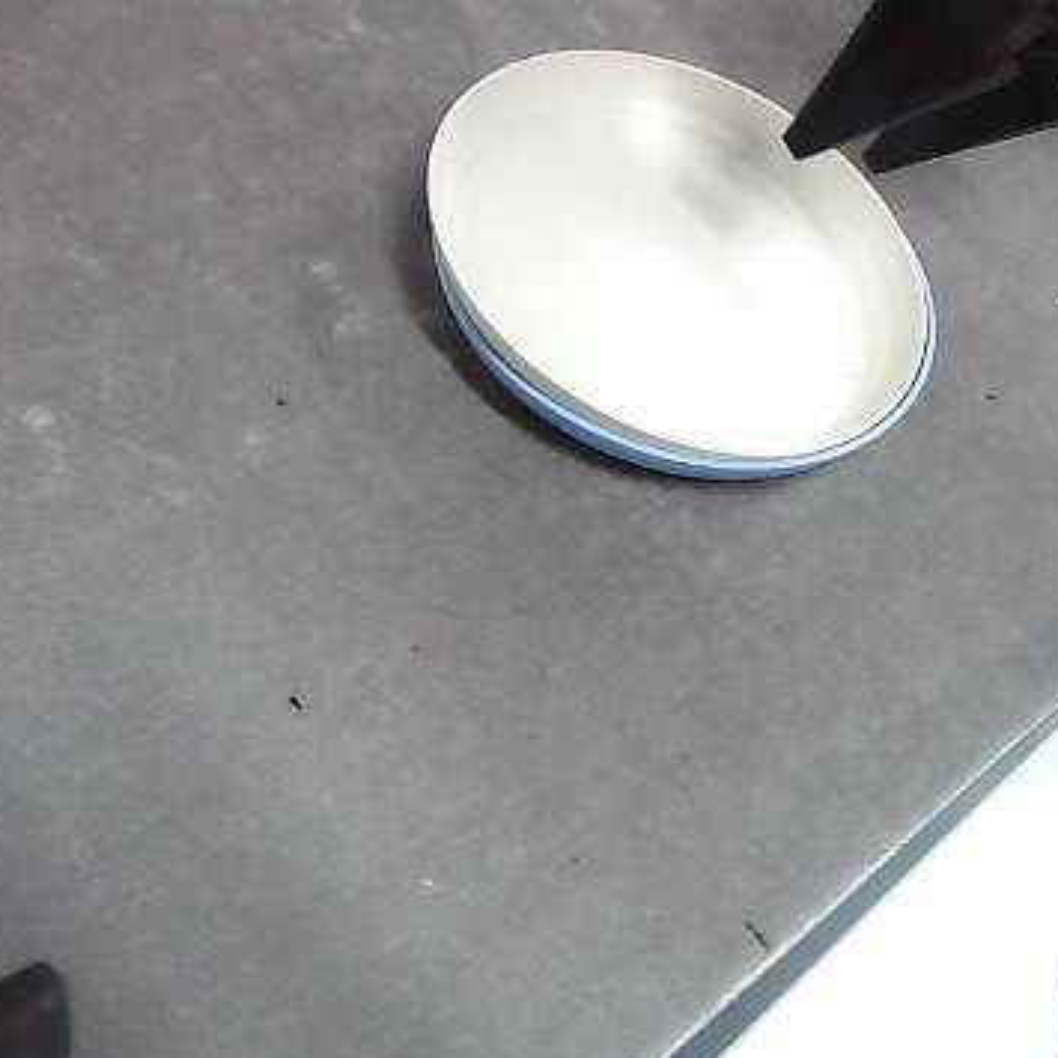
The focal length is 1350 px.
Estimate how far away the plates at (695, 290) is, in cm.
51.3
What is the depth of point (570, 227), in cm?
53.0
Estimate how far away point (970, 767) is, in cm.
45.6
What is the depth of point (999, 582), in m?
0.502
